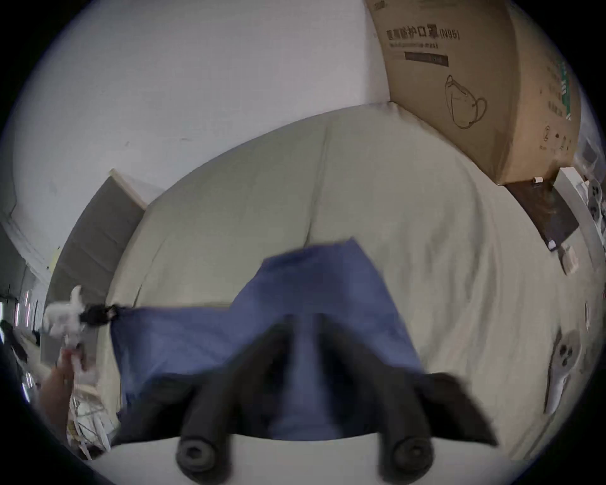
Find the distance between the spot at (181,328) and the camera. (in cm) Around 24.1 centimetres.
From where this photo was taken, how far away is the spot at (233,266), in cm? 28.3 centimetres from the camera.
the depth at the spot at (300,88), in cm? Close to 52.3 centimetres.
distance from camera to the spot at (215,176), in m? 0.561 metres from the camera.
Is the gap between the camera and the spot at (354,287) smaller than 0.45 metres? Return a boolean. true
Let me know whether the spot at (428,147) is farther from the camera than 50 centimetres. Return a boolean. false
